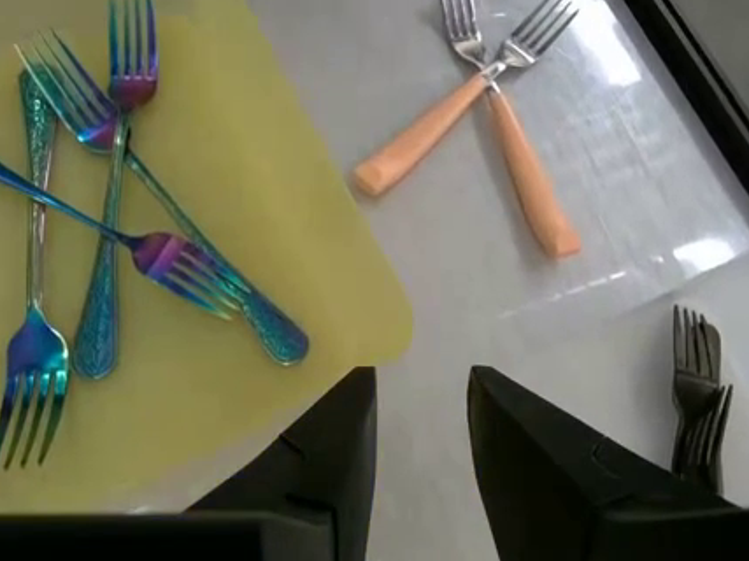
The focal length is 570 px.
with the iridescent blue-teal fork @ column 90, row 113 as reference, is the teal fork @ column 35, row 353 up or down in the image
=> down
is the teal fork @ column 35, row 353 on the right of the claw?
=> No.
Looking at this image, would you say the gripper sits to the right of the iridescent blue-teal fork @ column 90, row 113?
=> Yes.
